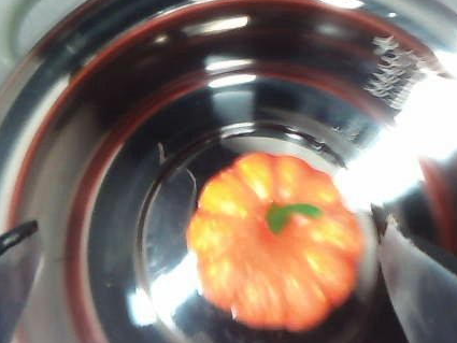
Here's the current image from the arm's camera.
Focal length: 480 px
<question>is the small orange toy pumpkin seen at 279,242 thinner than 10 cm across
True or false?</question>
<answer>True.</answer>
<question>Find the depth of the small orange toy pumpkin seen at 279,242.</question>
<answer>About 7.8 in.</answer>
